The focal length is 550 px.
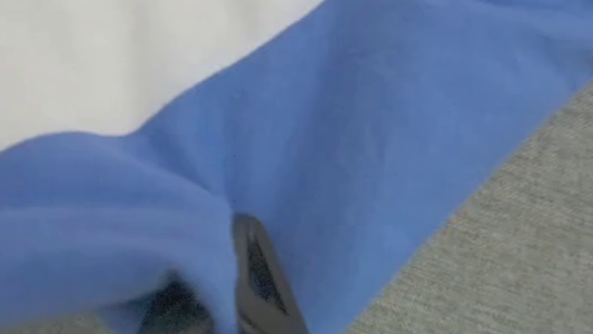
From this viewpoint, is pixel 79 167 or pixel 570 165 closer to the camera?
pixel 79 167

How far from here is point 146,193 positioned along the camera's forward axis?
111mm

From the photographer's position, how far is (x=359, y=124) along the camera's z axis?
12.3 cm

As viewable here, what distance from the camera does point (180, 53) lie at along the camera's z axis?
12.7cm

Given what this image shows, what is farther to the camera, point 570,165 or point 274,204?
point 570,165

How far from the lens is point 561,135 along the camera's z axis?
14.7 centimetres

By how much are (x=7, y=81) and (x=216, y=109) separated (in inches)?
1.93

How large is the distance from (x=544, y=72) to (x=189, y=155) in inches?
3.35

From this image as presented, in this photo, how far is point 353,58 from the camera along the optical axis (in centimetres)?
12.9

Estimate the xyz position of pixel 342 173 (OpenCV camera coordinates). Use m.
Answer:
(0.009, 0.001, 0.120)

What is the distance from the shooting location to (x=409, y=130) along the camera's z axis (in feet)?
0.40

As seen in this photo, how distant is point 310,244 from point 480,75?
2.13 inches

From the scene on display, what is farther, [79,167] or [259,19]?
[259,19]

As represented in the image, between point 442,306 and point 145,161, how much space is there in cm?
7.4

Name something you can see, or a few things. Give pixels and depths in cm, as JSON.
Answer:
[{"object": "fabric", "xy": [379, 113], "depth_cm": 12.3}]

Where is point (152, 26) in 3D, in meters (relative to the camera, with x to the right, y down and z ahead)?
(-0.034, -0.033, 0.127)

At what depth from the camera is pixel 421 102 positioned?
0.410 feet

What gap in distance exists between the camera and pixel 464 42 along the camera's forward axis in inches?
5.18
